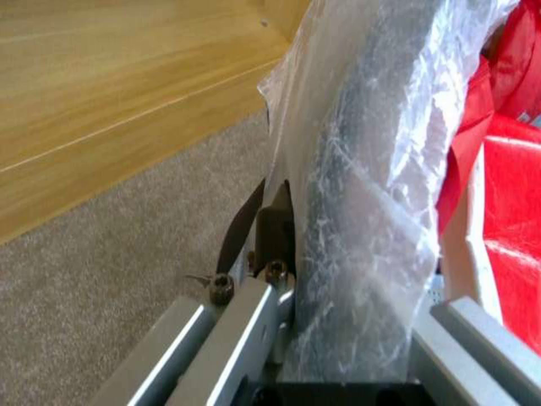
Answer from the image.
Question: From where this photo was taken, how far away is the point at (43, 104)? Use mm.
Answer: 306

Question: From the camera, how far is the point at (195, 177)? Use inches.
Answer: 17.3

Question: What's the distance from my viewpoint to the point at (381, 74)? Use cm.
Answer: 8.4

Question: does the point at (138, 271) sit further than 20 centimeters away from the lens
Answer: yep

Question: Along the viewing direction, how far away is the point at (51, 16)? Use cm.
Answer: 35.2

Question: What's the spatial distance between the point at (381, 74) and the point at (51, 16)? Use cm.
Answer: 44.1

